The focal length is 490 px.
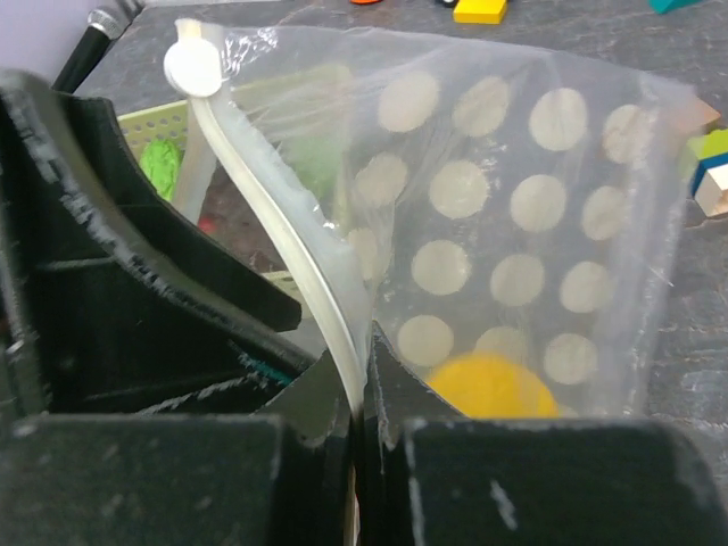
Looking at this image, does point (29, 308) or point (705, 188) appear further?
point (705, 188)

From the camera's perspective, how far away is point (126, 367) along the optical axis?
0.400 feet

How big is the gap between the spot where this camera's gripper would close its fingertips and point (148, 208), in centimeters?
9.4

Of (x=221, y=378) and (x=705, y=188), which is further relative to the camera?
(x=705, y=188)

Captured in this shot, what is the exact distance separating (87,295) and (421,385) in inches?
3.09

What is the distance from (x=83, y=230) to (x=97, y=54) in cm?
80.9

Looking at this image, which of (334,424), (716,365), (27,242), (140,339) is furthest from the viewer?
(716,365)

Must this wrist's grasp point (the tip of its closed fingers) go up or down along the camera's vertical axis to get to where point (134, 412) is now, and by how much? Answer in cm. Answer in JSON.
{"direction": "down", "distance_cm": 1.8}

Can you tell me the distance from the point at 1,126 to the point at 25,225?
0.064ft

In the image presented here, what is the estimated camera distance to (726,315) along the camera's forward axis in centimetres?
31.4

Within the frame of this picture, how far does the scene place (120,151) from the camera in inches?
6.92

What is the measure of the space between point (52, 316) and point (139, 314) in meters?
0.018

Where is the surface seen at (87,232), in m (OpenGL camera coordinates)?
(-0.062, 0.009, -0.109)

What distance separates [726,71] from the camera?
408mm

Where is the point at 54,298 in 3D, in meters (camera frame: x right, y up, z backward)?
(-0.069, -0.006, -0.109)

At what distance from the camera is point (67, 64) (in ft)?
2.462

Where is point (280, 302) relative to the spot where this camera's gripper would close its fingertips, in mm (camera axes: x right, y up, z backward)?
(-34, 5, -61)

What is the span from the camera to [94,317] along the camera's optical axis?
0.377 ft

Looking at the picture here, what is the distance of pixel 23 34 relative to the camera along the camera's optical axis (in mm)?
695

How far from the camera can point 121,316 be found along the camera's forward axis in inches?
4.62

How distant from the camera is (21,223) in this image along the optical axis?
9.8cm

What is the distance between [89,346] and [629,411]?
30.3cm

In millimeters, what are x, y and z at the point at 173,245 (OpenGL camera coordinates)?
(-72, 11, -186)

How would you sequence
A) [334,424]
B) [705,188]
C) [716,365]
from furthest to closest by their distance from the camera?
1. [705,188]
2. [716,365]
3. [334,424]

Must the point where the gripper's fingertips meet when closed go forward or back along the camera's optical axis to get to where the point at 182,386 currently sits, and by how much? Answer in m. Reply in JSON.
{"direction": "back", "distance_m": 0.020}

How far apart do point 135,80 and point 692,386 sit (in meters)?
0.713

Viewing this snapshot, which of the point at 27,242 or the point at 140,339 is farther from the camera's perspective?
the point at 140,339
